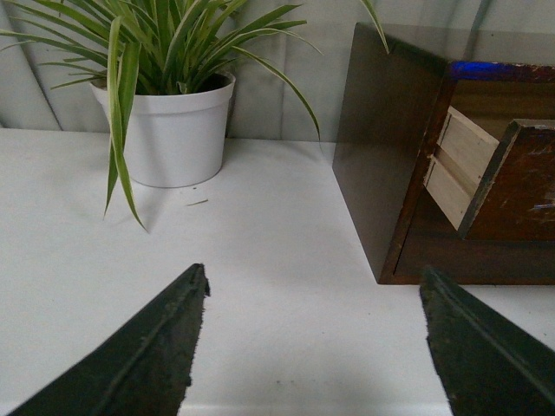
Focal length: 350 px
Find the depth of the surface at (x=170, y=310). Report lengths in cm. approximately 7.6 centimetres
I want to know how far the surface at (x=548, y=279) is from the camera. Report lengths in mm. approximately 339 millimetres
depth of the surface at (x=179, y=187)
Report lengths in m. approximately 0.468 metres
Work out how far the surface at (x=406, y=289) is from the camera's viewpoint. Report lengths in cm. approximately 33.4 centimetres
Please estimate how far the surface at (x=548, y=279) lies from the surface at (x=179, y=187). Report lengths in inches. approximately 17.0 inches
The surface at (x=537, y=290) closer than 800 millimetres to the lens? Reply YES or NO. YES
